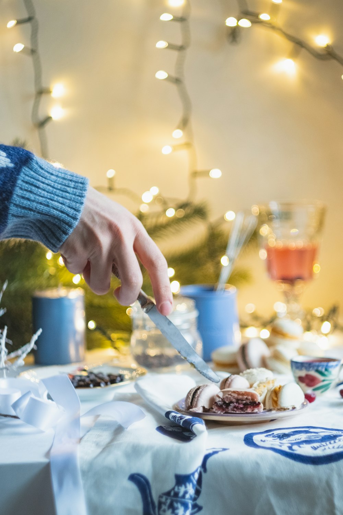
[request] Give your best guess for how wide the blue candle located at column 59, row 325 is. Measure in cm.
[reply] Just about 7.4 cm.
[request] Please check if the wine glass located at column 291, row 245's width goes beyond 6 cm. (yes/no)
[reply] yes
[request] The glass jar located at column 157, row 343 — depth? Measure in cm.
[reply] Roughly 103.6 cm.
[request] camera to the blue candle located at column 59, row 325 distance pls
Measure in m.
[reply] Estimated at 1.079 m.
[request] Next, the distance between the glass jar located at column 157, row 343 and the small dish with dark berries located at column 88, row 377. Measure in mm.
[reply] Just about 167 mm.
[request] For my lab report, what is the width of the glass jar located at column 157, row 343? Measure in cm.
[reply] It measures about 10.7 cm.
